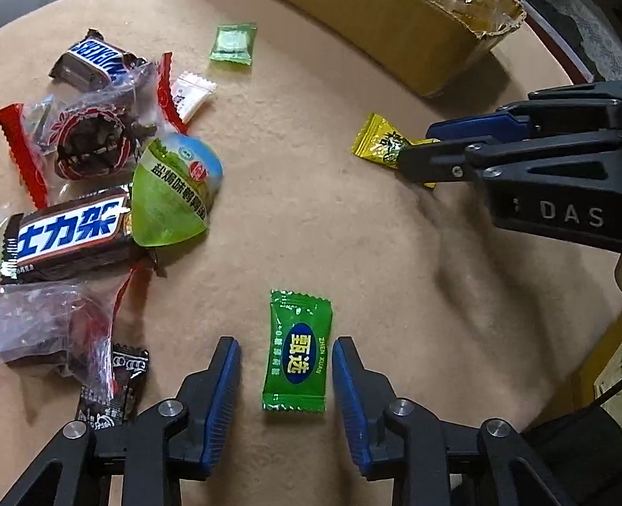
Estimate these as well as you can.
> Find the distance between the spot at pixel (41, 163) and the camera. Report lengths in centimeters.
10.5 centimeters
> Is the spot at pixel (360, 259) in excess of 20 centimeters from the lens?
no
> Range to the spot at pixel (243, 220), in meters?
0.136 meters
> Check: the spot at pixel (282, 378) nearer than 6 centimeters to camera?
no
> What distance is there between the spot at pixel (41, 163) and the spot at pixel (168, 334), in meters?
0.098 meters
